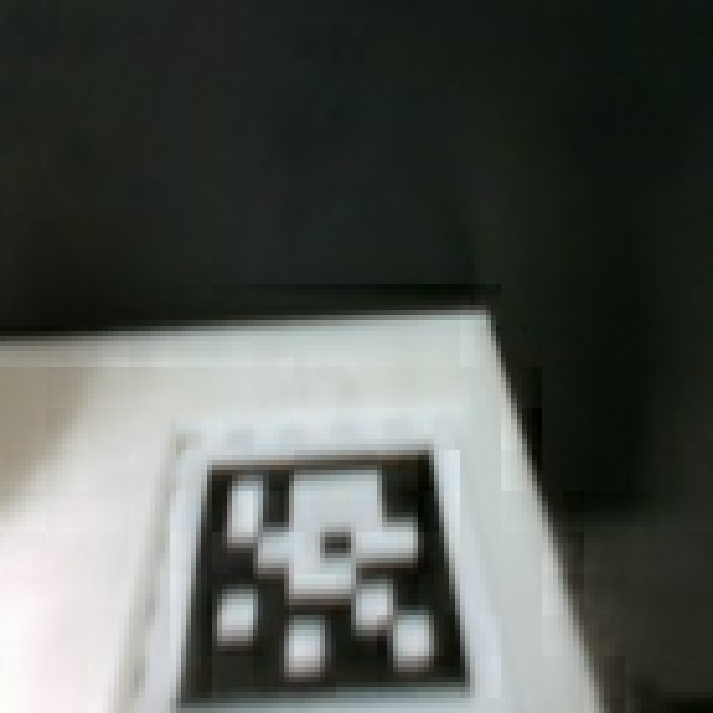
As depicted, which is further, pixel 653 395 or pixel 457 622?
pixel 653 395

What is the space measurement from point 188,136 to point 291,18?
0.013m

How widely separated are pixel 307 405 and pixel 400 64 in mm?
22

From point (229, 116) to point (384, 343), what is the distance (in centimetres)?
2.0

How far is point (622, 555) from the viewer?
98 millimetres

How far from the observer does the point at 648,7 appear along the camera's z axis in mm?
81

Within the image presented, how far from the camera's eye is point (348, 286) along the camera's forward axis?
87 millimetres

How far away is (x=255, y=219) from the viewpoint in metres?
0.085

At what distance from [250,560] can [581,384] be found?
44mm

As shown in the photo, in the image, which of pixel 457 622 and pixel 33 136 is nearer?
pixel 457 622

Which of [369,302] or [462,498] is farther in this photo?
[369,302]

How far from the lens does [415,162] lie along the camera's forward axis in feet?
0.276

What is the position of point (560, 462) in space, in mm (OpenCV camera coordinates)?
(23, 7, 94)

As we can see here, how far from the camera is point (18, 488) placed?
0.069m

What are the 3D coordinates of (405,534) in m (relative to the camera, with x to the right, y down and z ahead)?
(0.004, 0.008, 0.065)

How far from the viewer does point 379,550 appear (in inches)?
2.51

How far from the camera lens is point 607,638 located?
0.101 meters

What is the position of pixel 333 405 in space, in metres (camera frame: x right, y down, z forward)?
(-0.002, 0.003, 0.077)

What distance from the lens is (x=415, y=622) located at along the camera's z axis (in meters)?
0.059
